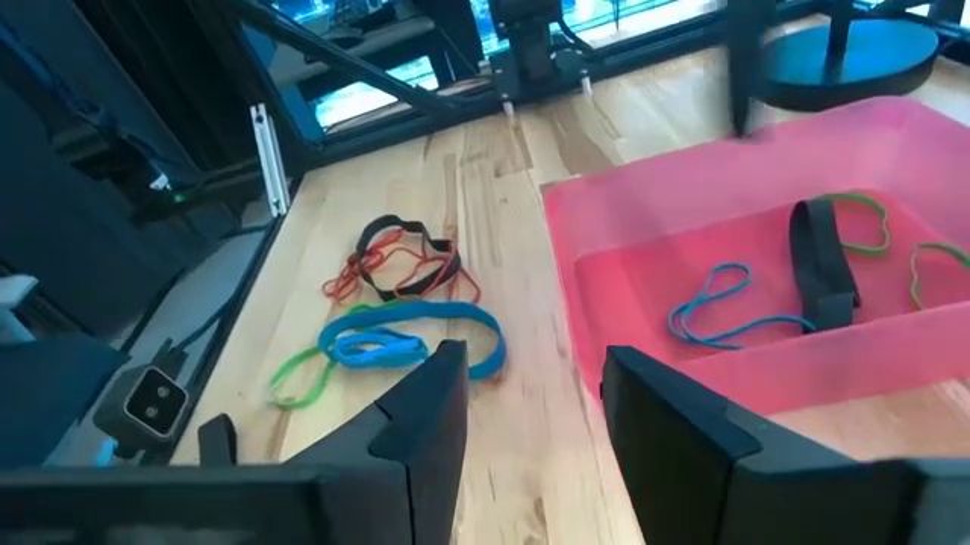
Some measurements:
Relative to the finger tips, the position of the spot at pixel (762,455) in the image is lower.
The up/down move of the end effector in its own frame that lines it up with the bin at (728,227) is 1.7 in down.
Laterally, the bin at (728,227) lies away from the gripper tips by 6.7 in to the right.
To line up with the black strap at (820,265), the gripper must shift right.
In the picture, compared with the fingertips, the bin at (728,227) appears higher.
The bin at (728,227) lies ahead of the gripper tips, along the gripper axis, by 10.7 in.
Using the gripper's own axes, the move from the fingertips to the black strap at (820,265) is 7.5 in to the right, 1.8 in down and 7.4 in forward.
